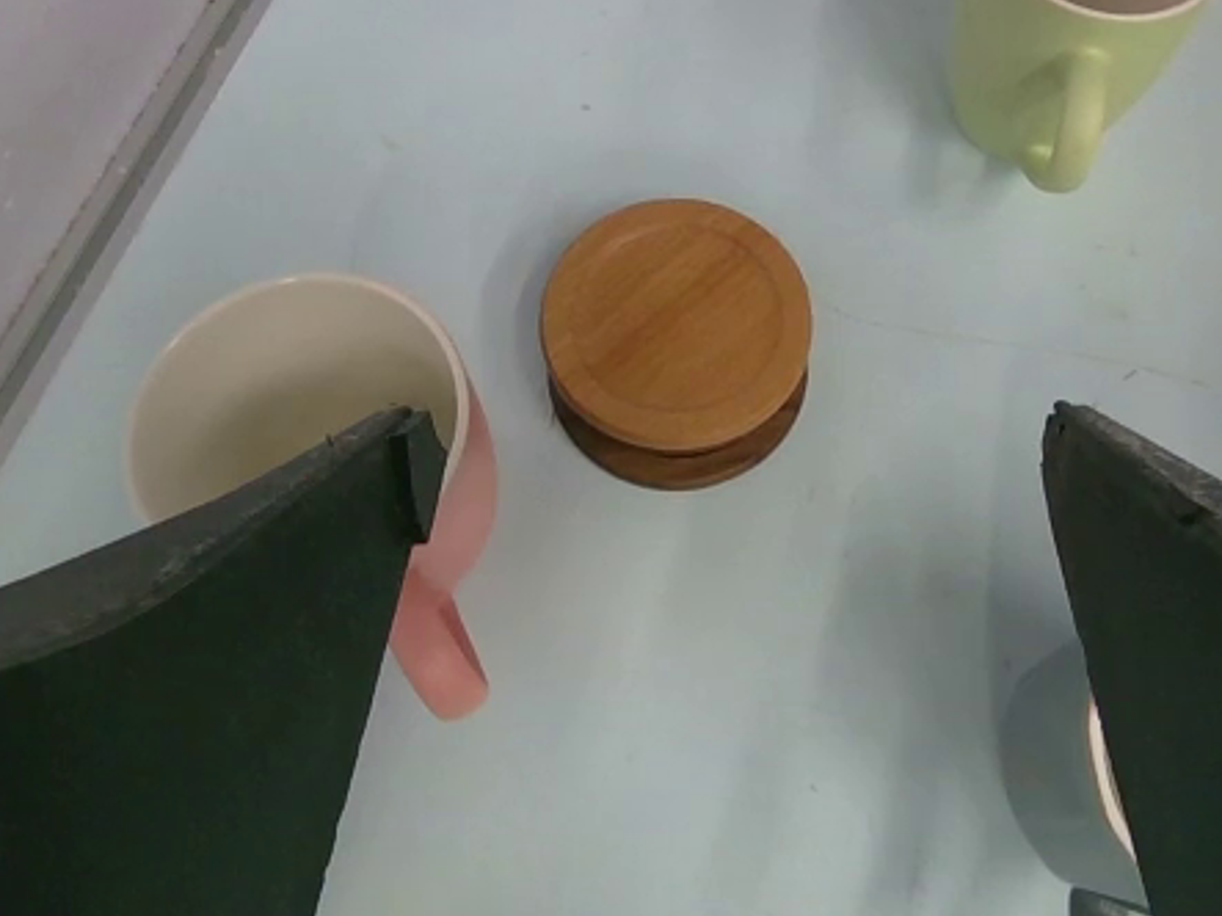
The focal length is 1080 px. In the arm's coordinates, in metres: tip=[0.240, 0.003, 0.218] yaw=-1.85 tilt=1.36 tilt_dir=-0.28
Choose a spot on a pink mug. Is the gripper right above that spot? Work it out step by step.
Pink mug: at (293, 415)
Where the gripper would land: (716, 679)
Gap right in the image: about -0.124 m
Gap up in the image: about 0.064 m
Image right, in the arm's axes = (cos(yaw), sin(yaw)) = (cos(-1.85), sin(-1.85)) = (-0.276, -0.961)
Image up, in the arm's axes = (-sin(yaw), cos(yaw)) = (0.961, -0.276)
Move = gap right * image right + gap up * image up = -0.124 * (-0.276, -0.961) + 0.064 * (0.961, -0.276) = (0.096, 0.101) m
New position = tip + move = (0.240, 0.003) + (0.096, 0.101) = (0.336, 0.104) m
Length of the move = sqrt(0.096^2 + 0.101^2) = 0.139 m
Lined up (within 0.02 m)? 0.139 >= 0.02, so no
